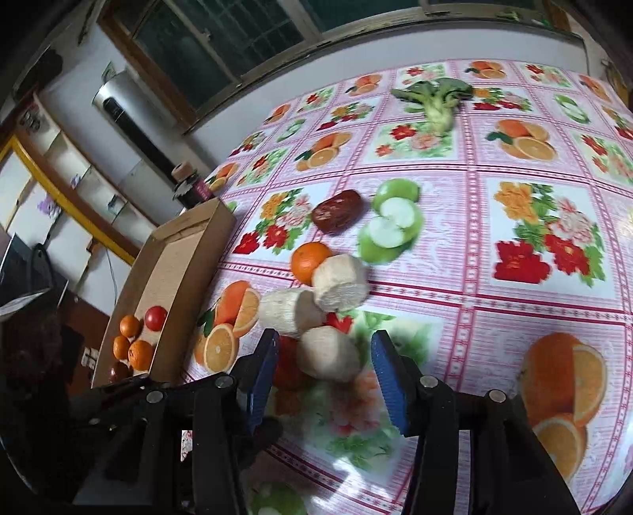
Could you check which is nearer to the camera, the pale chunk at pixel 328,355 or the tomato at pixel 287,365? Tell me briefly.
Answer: the pale chunk
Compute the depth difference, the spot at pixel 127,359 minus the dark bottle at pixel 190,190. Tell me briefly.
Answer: -0.101 meters, approximately.
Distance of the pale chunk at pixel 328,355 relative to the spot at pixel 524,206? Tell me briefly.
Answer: Best guess: 0.168 meters.
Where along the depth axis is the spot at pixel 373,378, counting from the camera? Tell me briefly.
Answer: I'd say 0.124 meters.
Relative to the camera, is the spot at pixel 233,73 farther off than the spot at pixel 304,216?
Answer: Yes
